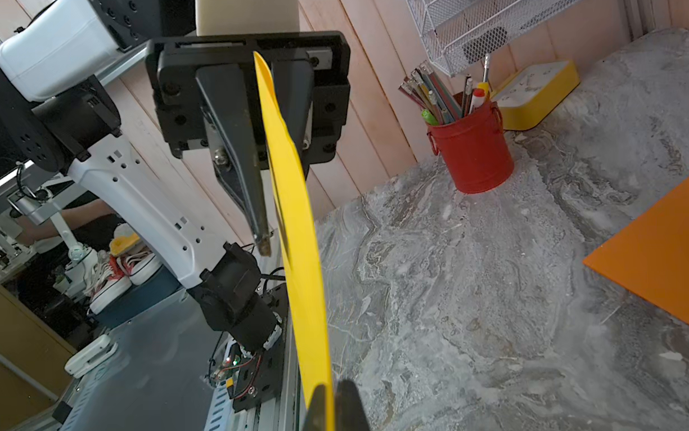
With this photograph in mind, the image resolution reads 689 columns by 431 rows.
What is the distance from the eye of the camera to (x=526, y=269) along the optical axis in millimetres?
427

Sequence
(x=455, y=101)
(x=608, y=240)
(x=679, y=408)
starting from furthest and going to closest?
(x=455, y=101) → (x=608, y=240) → (x=679, y=408)

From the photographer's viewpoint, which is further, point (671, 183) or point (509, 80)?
point (509, 80)

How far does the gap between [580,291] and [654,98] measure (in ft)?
1.07

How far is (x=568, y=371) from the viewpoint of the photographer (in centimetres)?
33.0

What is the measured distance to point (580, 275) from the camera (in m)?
0.39

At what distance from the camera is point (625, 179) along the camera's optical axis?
0.44 metres

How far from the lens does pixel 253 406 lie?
493 mm

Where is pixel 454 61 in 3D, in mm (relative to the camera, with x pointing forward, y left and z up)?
(591, -174, 231)

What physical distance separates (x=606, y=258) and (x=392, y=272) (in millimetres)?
252

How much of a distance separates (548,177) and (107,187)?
551 mm

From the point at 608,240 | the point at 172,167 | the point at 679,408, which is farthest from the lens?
the point at 172,167

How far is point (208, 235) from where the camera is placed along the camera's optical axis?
1.583 ft

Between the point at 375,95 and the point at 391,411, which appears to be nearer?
the point at 391,411

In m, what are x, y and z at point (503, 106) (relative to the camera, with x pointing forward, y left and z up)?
(0.639, -0.270, 0.175)

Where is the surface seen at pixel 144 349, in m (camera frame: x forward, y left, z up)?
(0.765, 0.401, -0.247)

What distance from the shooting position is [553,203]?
1.558 ft

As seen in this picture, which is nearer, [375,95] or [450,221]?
[450,221]

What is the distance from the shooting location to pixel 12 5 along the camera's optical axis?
63.3cm

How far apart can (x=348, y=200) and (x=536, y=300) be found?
480mm

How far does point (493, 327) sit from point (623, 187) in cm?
22.0

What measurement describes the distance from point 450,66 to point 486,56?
63 millimetres

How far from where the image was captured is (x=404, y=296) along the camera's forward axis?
19.52 inches
